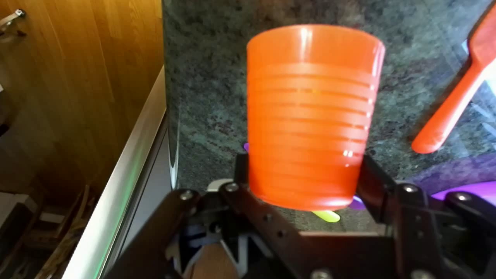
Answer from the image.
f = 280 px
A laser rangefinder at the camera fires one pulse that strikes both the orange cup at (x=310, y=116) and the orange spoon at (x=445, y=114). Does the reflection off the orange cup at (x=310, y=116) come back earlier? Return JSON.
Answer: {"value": "yes"}
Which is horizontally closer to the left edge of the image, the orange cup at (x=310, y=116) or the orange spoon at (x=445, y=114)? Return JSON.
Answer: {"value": "the orange cup"}
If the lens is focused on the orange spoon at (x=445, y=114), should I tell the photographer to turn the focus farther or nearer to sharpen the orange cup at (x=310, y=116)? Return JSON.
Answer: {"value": "nearer"}
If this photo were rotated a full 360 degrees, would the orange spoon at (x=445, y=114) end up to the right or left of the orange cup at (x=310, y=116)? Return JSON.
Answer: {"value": "right"}
